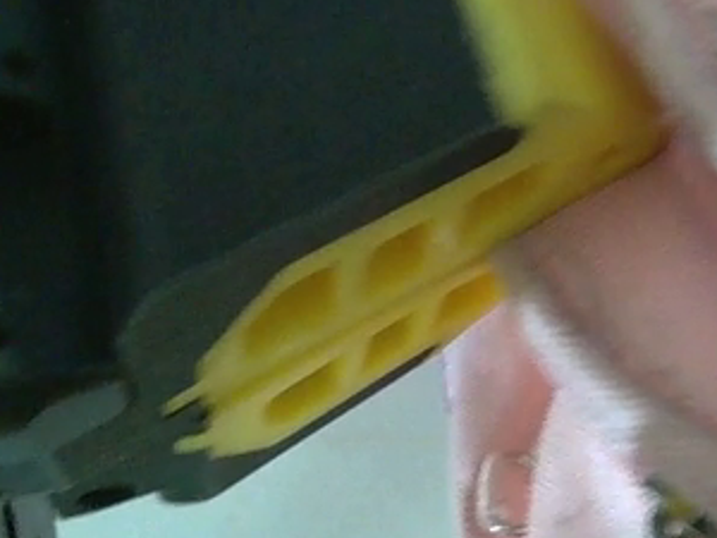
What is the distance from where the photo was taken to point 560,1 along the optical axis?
0.10 m

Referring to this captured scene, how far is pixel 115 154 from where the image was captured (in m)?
0.07

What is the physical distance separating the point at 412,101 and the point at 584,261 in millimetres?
28

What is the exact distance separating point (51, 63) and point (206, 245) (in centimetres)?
2.3

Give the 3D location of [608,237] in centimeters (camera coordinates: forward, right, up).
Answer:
(9.6, 2.6, 0.3)

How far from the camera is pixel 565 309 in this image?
9.4 centimetres

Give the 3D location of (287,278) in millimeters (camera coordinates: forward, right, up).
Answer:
(79, -6, -1)

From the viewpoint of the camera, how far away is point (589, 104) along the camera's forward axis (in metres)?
0.09

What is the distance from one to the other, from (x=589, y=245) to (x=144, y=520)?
21.1 centimetres

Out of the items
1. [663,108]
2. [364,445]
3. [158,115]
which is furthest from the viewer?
[364,445]

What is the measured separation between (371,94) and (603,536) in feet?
0.19

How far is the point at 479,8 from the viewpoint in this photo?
8.5cm

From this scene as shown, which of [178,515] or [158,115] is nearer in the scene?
[158,115]

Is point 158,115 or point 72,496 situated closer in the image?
point 158,115

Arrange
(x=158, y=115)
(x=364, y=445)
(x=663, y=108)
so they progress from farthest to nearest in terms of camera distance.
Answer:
(x=364, y=445) → (x=663, y=108) → (x=158, y=115)

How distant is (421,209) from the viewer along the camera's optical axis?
0.08 metres

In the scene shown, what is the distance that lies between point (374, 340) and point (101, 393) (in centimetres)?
3.8

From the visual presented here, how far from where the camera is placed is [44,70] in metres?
0.08

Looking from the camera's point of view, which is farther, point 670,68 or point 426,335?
point 426,335

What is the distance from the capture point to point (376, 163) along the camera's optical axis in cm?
7.6

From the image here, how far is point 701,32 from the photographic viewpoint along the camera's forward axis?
0.09m

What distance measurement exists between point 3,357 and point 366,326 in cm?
3.7

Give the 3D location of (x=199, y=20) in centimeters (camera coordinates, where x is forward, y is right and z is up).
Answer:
(7.9, -1.2, 2.0)
